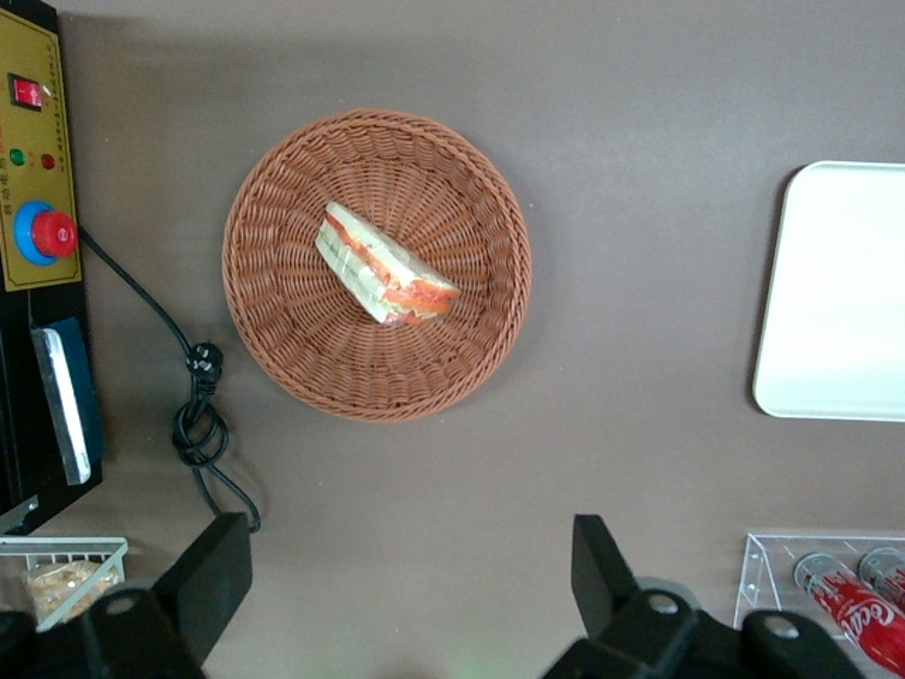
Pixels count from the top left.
If you stood opposite the camera facing the lens, which side is the basket located at column 283, row 326 on, right or left? Return JSON. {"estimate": "right"}
In the camera view, is neither 'the gripper is left of the sandwich' nor 'the sandwich is right of the gripper' false? Return JSON. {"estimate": "no"}
